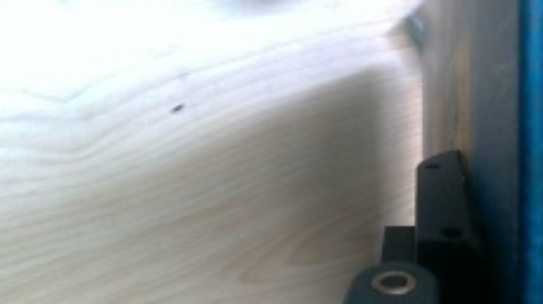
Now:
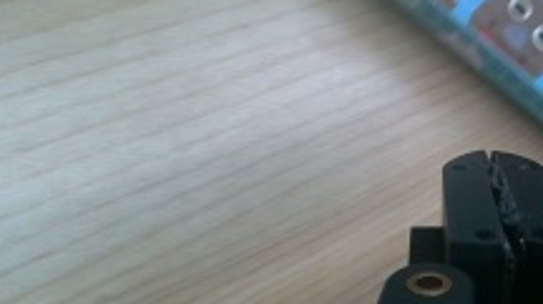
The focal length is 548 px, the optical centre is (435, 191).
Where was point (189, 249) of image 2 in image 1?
[349, 160]
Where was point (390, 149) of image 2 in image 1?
[415, 135]
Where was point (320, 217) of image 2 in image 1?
[389, 156]
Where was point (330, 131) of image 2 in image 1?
[396, 126]
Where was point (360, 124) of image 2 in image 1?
[406, 124]
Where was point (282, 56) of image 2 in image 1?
[384, 95]
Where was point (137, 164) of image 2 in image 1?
[337, 129]
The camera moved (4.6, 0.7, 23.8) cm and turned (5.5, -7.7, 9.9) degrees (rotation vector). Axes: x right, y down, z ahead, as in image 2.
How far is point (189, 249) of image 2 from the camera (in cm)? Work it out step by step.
Same point in image 1: (349, 160)
Lens distortion: small
With the camera's turn undone = (349, 160) rotated by (-5.5, 7.7, -9.9) degrees = (424, 221)
Shift in x = 424 − 189 = 235 px
Pixels from centre = 424 − 435 = -11 px
Depth = (focal length × move right − pixels from centre × move ahead) ÷ shift = (548 × 4.6 − (-11) × 23.8) ÷ 235 = (2520.8 − (-261.8)) ÷ 235 = 2782.6 ÷ 235 = 11.8 cm
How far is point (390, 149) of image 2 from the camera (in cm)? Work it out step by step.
Same point in image 1: (415, 135)
Lens distortion: small
With the camera's turn undone = (415, 135) rotated by (-5.5, 7.7, -9.9) degrees = (484, 185)
Shift in x = 484 − 390 = 94 px
Pixels from centre = 484 − 435 = 49 px
Depth = (focal length × move right − pixels from centre × move ahead) ÷ shift = (548 × 4.6 − 49 × 23.8) ÷ 94 = (2520.8 − 1166.2) ÷ 94 = 1354.6 ÷ 94 = 14.4 cm
